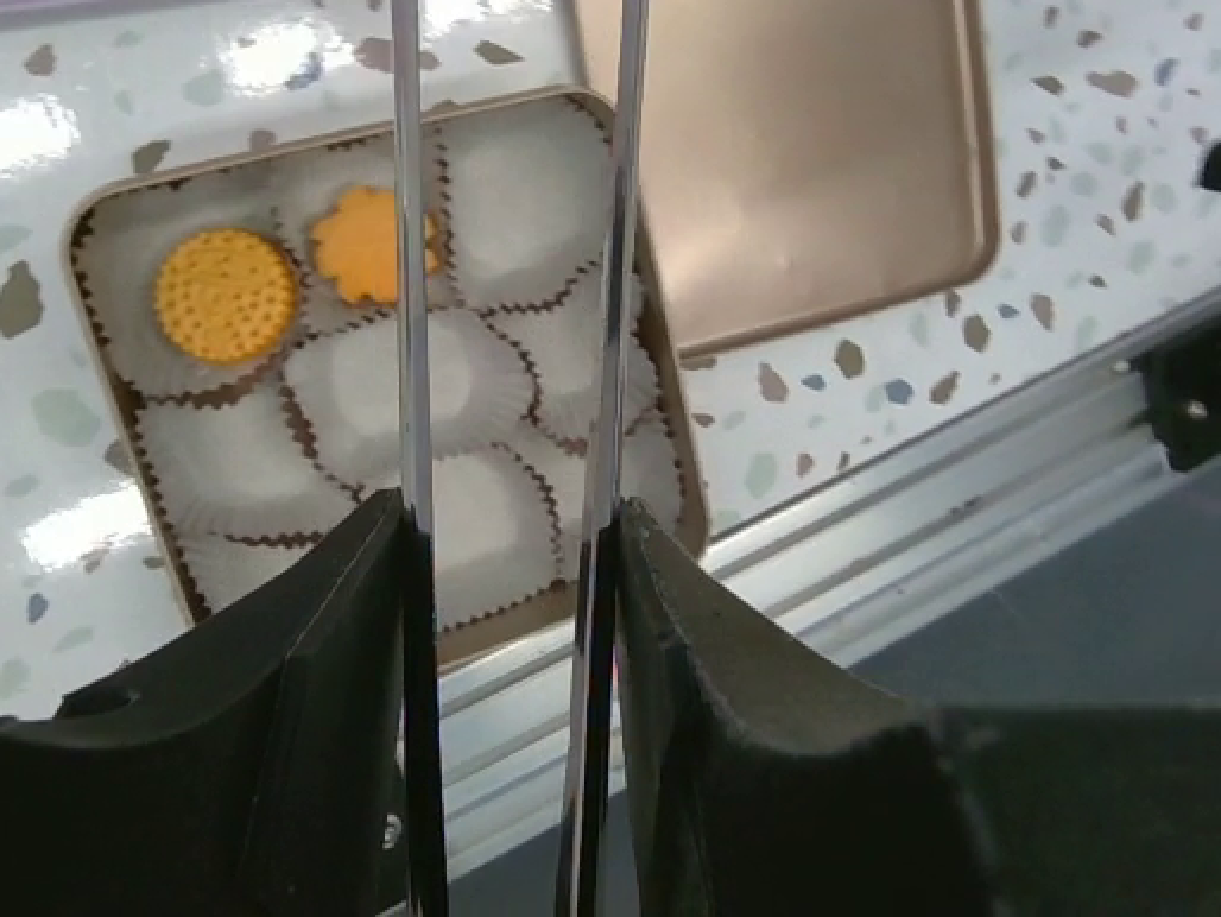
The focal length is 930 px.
If I push the round orange cookie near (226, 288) from its right side, will it move toward the centre or away from the centre of the photo?
away from the centre

Sliding the camera sideways to get the round orange cookie out of the shot quickest, which way should it move, left or right?
right

